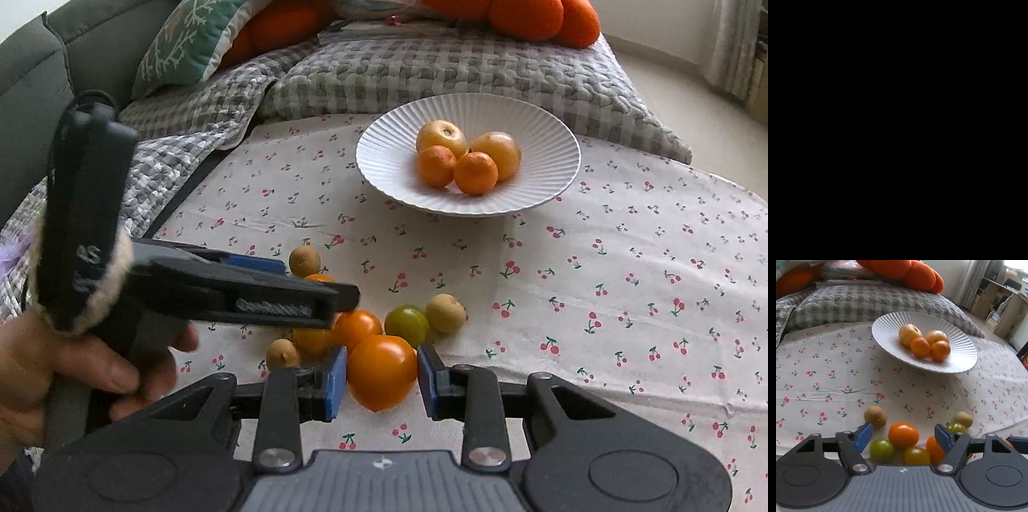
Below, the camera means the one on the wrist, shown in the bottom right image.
1. Let's figure out how wide the orange tomato seen at (903, 434) is. I need it in millimetres. Return JSON.
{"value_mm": 34}
2. Out of the white ribbed plate seen at (962, 357) and the orange tomato seen at (903, 434), which is closer in? Return JSON.
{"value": "orange tomato"}
